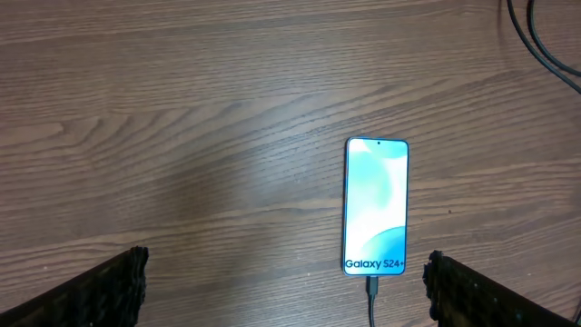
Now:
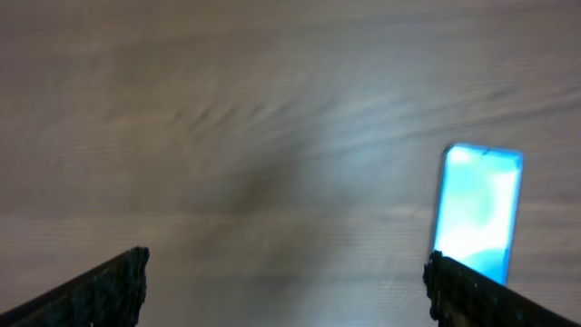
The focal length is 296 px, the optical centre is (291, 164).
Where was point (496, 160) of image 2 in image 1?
[388, 148]
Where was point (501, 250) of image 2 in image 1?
[401, 227]
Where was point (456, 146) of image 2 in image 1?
[354, 139]
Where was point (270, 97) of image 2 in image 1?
[172, 103]
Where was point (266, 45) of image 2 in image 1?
[162, 48]
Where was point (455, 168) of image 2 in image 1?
[355, 159]
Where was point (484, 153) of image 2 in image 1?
[378, 142]
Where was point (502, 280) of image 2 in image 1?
[403, 253]
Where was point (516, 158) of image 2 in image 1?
[403, 145]
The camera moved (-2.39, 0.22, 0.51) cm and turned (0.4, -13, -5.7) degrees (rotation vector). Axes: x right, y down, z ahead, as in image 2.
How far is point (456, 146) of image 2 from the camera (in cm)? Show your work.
Match in image 1: (354, 139)
Lens distortion: small
Corrected for the turn = (354, 139) rotated by (-0.4, 13, 5.7) degrees = (431, 150)
Parallax in x = 431 − 456 = -25 px
Pixels from centre = 431 − 291 = 140 px
Depth = (focal length × move right − pixels from centre × move ahead) / parallax = (296 × (-2.39) − 140 × 0.51) / (-25) = (-707.44 − 71.4) / (-25) = -778.84 / (-25) = 31.2 cm
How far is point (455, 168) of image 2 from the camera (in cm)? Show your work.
Match in image 1: (355, 159)
Lens distortion: small
Corrected for the turn = (355, 159) rotated by (-0.4, 13, 5.7) degrees = (430, 171)
Parallax in x = 430 − 455 = -25 px
Pixels from centre = 430 − 291 = 139 px
Depth = (focal length × move right − pixels from centre × move ahead) / parallax = (296 × (-2.39) − 139 × 0.51) / (-25) = (-707.44 − 70.89) / (-25) = -778.33 / (-25) = 31.1 cm
